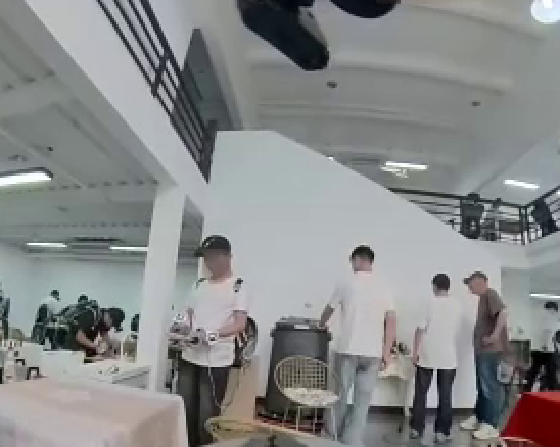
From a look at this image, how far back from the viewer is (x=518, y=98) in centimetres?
519.5

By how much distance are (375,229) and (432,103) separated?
3683mm

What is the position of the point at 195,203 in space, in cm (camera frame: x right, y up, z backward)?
(-99.9, 26.1, -363.2)

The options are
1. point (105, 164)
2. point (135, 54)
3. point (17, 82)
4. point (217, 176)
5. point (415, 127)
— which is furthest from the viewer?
point (415, 127)

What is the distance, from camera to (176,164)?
3.11 metres

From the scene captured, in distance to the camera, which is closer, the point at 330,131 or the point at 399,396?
the point at 399,396

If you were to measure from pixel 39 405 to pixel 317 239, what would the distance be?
3300 millimetres

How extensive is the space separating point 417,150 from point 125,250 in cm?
656.9

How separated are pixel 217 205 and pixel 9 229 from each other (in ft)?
14.16

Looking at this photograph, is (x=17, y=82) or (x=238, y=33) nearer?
(x=17, y=82)

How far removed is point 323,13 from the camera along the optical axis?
459.3 cm

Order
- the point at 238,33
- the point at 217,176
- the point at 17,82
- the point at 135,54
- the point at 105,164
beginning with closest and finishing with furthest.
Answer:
the point at 17,82
the point at 135,54
the point at 105,164
the point at 217,176
the point at 238,33

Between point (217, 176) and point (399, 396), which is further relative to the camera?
point (217, 176)

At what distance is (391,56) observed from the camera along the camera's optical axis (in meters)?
5.13

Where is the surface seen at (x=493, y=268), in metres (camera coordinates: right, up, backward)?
(2.871, -0.485, -3.661)

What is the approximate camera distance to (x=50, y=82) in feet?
6.14

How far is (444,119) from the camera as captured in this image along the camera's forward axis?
609.1 centimetres

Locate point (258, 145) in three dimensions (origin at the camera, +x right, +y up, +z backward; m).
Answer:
(-0.291, 1.081, -4.325)

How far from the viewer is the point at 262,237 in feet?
12.37

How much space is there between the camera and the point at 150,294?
2724 millimetres

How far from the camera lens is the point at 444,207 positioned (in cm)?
558.0

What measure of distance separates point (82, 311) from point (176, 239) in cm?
153.9

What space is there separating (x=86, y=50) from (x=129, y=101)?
569 millimetres
